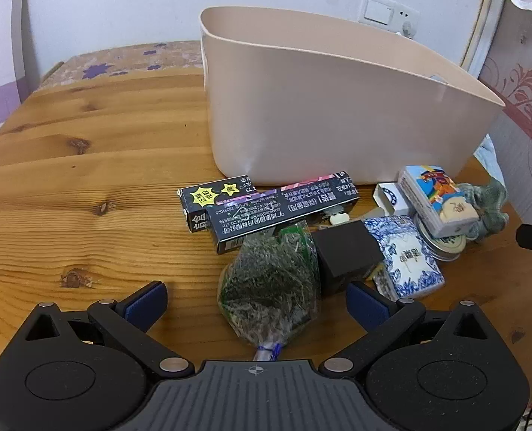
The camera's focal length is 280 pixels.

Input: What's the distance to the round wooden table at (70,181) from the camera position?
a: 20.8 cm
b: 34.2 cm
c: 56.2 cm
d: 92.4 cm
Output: a: 20.8 cm
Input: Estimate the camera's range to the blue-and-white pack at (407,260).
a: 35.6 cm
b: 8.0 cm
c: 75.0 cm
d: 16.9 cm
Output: d: 16.9 cm
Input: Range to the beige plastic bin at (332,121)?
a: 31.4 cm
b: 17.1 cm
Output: b: 17.1 cm
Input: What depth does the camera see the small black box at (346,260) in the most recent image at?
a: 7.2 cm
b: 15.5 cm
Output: b: 15.5 cm
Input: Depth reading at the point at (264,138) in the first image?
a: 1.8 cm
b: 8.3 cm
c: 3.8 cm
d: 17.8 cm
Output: d: 17.8 cm
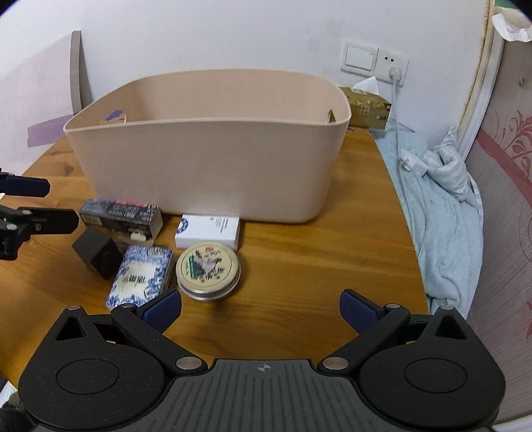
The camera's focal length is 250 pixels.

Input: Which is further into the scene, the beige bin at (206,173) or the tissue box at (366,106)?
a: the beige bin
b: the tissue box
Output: b: the tissue box
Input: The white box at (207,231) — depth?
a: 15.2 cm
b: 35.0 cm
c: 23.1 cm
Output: c: 23.1 cm
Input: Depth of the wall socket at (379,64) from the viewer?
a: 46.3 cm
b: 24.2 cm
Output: a: 46.3 cm
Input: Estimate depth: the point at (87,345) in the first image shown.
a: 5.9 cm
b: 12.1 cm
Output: a: 5.9 cm
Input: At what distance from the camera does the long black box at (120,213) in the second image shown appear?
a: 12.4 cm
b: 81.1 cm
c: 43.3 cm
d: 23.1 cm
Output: d: 23.1 cm
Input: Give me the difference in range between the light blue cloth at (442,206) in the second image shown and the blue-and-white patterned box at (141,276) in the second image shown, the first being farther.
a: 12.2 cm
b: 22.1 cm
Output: b: 22.1 cm
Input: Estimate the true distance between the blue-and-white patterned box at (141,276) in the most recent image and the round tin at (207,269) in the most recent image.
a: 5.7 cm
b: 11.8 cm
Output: a: 5.7 cm
